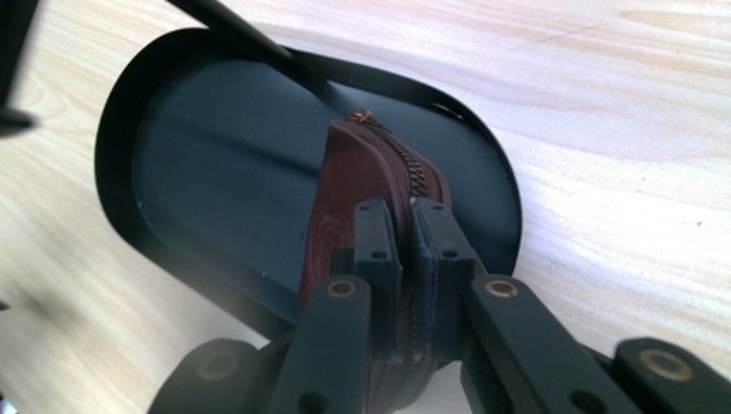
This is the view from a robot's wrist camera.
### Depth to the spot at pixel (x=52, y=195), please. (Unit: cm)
It's 33.3 centimeters away.

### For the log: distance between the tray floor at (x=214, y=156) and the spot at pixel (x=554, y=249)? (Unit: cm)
22.0 centimeters

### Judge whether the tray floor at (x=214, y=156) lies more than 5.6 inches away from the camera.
yep

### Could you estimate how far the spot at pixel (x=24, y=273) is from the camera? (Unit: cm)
Roughly 33.7 centimeters from the viewpoint.

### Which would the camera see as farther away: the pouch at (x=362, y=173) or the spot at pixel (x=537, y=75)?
That would be the spot at pixel (x=537, y=75).

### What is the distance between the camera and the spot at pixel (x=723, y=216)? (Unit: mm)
Depth: 156 millimeters.

